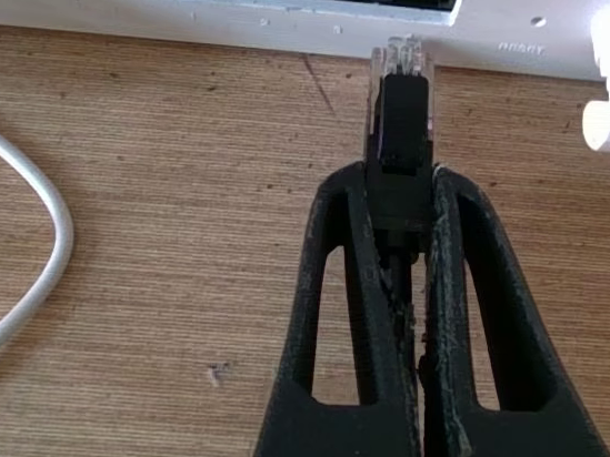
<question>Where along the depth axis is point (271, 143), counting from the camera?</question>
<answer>approx. 14.2 cm</answer>
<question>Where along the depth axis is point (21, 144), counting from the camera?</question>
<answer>approx. 14.2 cm</answer>
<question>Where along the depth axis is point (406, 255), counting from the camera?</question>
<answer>approx. 10.8 cm</answer>
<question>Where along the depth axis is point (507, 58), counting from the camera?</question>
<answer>approx. 14.2 cm</answer>
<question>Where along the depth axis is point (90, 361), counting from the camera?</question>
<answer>approx. 12.9 cm</answer>
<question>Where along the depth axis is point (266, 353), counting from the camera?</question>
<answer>approx. 13.1 cm</answer>
